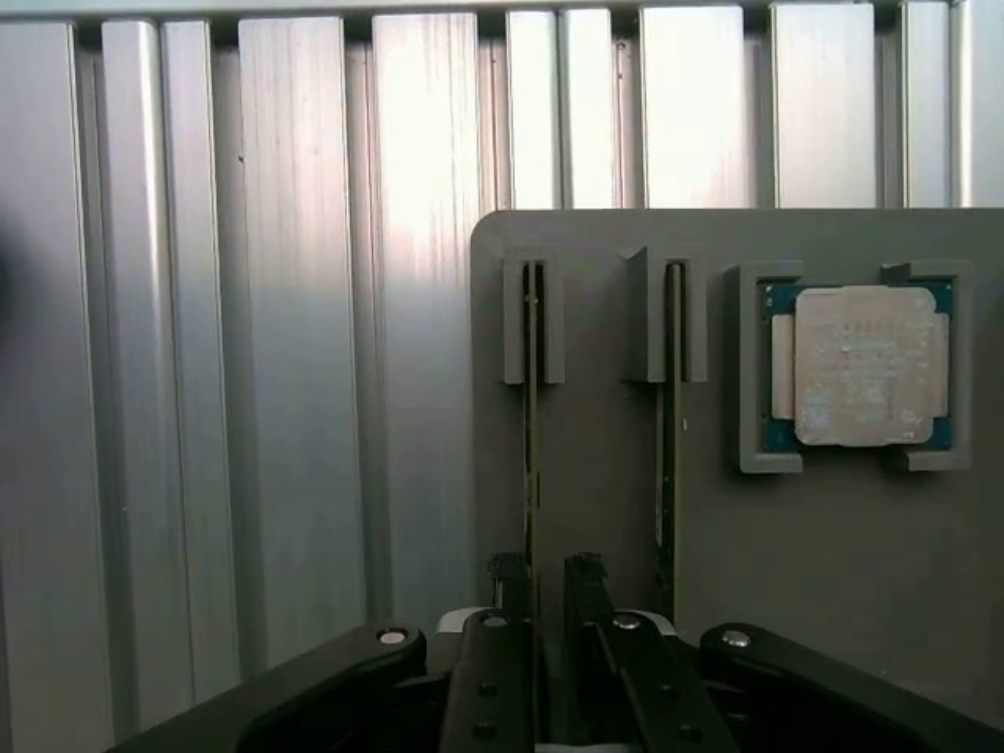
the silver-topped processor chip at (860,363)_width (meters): 0.045
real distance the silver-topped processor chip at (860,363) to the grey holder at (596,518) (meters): 0.084
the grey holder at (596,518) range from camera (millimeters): 180
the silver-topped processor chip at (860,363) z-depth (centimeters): 16.6
